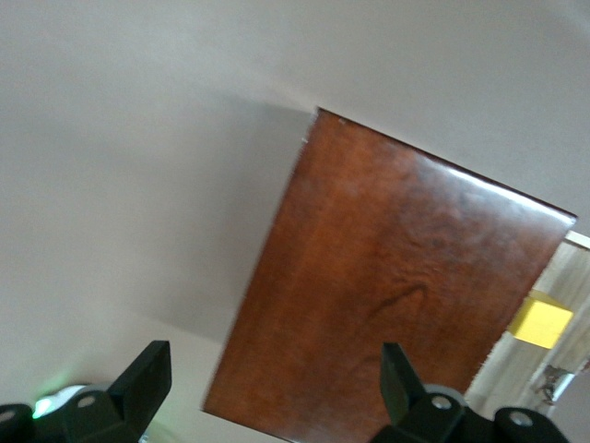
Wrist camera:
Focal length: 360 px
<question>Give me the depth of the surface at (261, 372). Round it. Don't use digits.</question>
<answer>thirty-eight centimetres</answer>
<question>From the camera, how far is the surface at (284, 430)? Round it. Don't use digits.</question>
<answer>forty centimetres</answer>
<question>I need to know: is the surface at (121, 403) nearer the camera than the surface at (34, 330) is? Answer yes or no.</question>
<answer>yes</answer>
